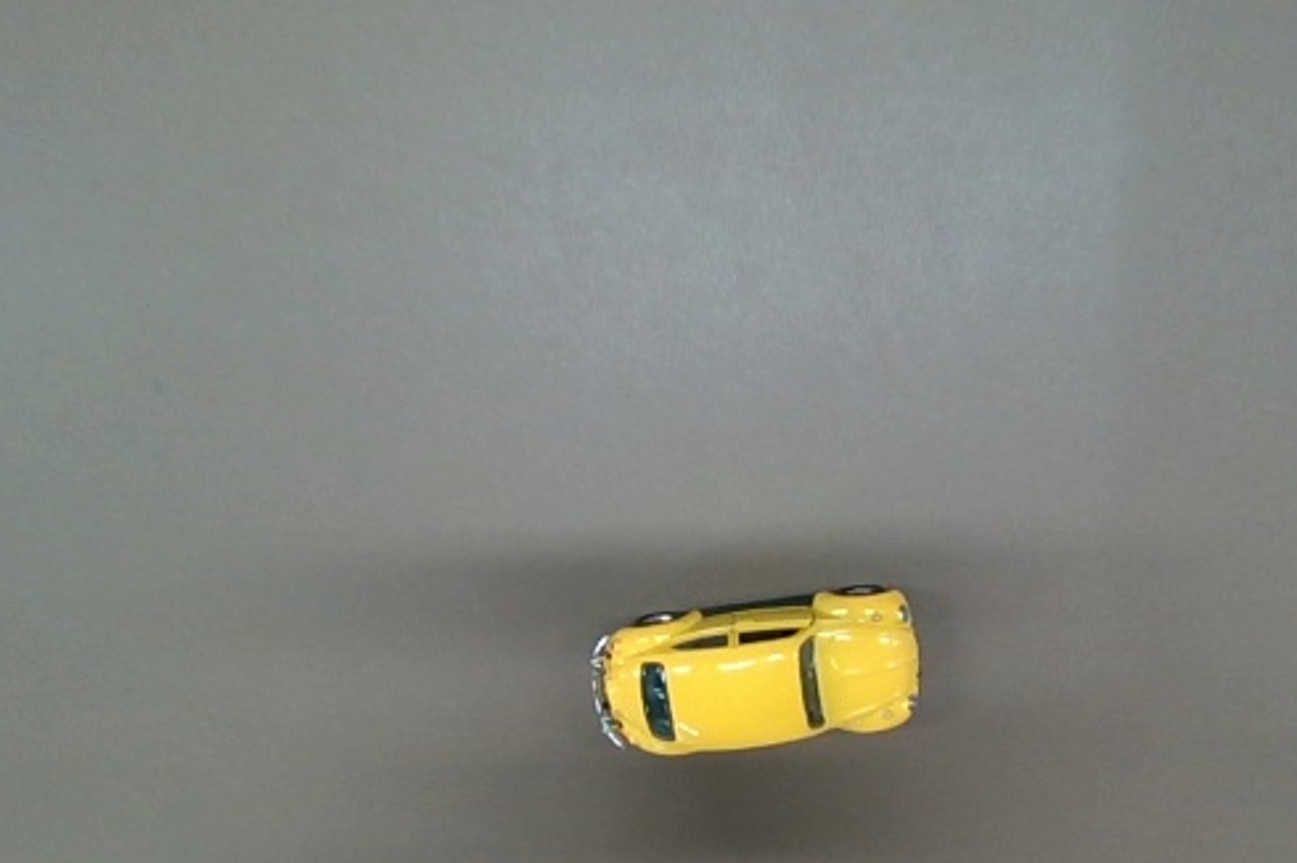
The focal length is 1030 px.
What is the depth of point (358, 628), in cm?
35.5
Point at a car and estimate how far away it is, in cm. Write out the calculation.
Pixel: (753, 671)
Edge pixels: (597, 696), (920, 652)
Size in the image = sqrt((920 - 597)^2 + (696 - 652)^2) = 326 px
Actual size ≈ 10.9 cm
Distance from the camera = focal length * actual size / size in the image = 1030 * 10.9 / 326 = 34.4 cm
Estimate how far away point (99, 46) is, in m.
0.321
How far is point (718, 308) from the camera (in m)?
0.335
